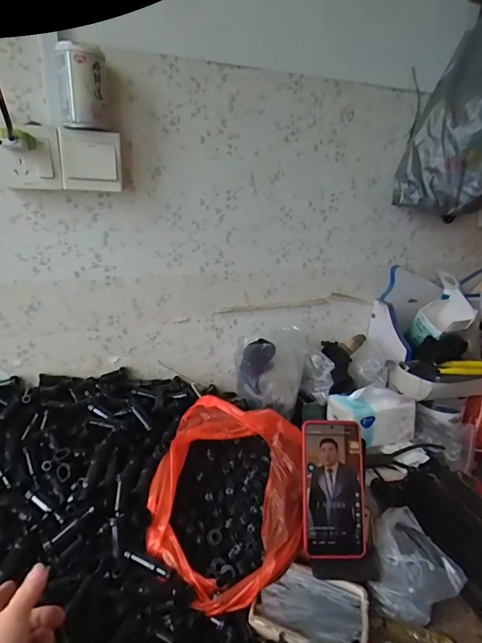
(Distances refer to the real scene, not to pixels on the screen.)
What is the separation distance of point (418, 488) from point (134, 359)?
55.9 cm

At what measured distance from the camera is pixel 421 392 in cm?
75.3

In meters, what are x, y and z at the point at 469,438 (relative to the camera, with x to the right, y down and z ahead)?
(0.452, 0.232, 0.760)

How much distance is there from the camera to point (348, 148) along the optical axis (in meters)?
0.76

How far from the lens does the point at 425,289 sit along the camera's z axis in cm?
92.9

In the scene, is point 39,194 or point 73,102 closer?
point 73,102

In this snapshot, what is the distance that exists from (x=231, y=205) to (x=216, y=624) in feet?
2.04

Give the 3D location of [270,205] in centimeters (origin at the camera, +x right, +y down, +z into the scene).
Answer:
(5.8, -22.5, 74.0)

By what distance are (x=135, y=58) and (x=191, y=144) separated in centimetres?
14.3

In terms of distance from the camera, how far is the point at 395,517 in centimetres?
52.6

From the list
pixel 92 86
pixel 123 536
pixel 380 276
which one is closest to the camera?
pixel 123 536

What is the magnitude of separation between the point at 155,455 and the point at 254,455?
5.86 inches

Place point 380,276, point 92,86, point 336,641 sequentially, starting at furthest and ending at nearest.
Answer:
point 380,276, point 92,86, point 336,641

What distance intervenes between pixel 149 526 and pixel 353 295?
2.070 ft

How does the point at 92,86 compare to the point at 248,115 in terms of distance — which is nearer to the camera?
the point at 92,86

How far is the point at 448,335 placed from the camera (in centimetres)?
83.7

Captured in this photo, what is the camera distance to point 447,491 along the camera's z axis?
0.64 m

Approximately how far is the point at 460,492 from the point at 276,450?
1.138 ft

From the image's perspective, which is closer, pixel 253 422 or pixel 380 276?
pixel 253 422

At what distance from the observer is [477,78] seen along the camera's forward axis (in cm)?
67.0

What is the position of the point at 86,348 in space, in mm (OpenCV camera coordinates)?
(-290, 50, 718)

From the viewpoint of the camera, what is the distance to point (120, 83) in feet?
1.92

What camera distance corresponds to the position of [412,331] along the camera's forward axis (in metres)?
0.92
